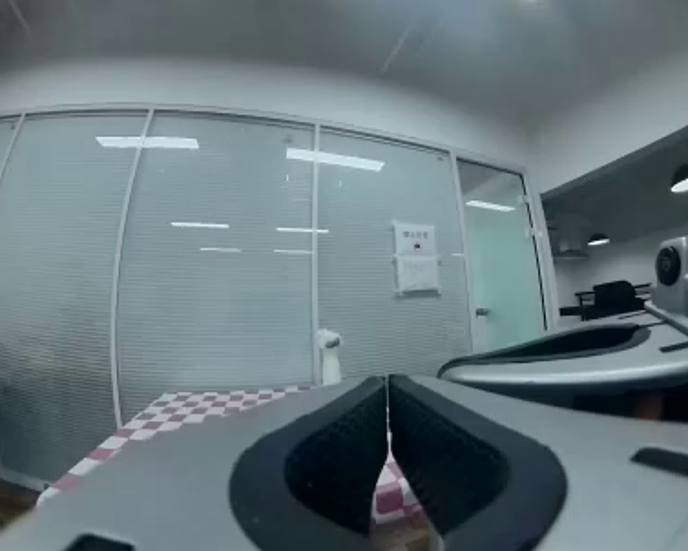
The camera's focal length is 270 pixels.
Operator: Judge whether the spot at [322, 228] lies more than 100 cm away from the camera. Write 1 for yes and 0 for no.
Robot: 1
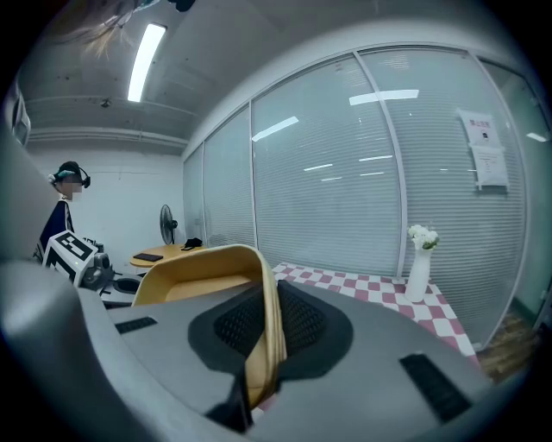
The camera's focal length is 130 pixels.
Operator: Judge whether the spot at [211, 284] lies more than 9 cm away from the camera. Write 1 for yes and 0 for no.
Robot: 1
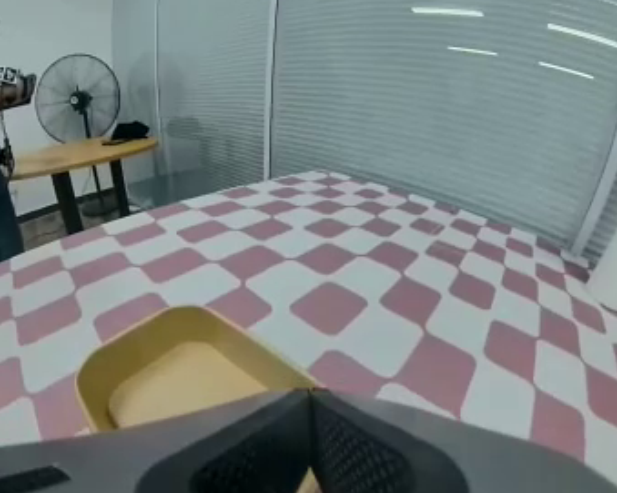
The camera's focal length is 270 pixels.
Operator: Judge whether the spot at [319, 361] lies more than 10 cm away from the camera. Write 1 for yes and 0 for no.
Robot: 1
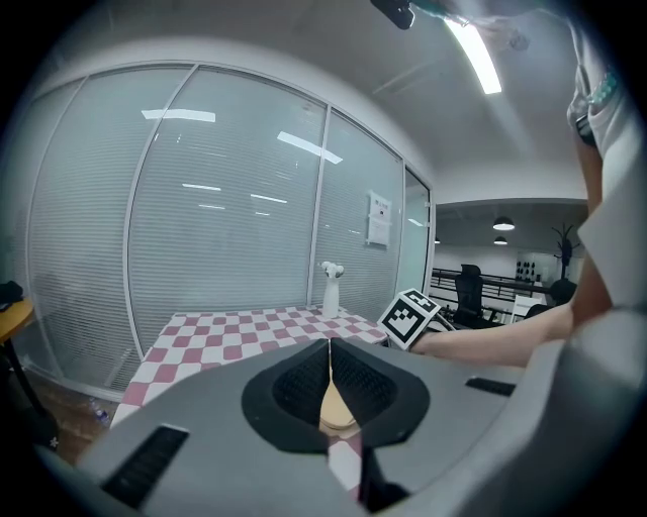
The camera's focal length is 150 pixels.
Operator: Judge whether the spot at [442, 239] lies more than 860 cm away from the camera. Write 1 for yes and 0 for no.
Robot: 0
